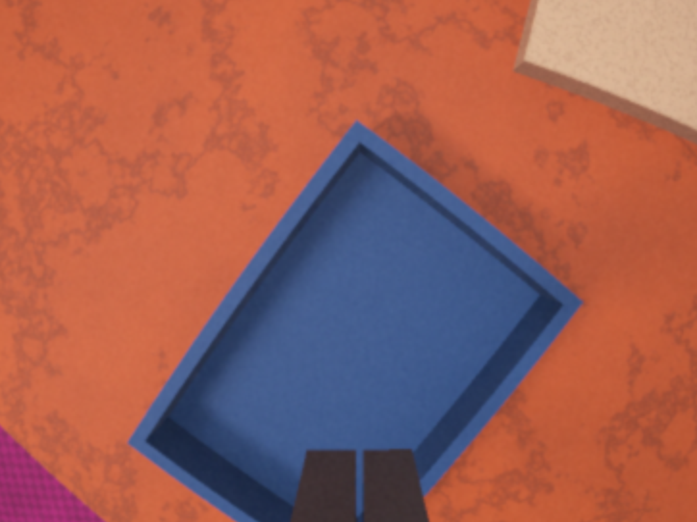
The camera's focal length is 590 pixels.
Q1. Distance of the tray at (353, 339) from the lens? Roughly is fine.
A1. 263 mm

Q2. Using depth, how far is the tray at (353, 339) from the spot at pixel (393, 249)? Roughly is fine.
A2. 44 mm

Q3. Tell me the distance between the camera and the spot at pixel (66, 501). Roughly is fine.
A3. 1027 mm

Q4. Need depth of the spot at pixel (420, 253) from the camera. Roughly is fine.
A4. 260 mm

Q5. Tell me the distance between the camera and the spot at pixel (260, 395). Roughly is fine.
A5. 266 mm

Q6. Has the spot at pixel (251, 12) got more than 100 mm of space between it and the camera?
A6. yes

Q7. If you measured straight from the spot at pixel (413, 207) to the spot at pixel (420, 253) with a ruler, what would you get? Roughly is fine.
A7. 21 mm

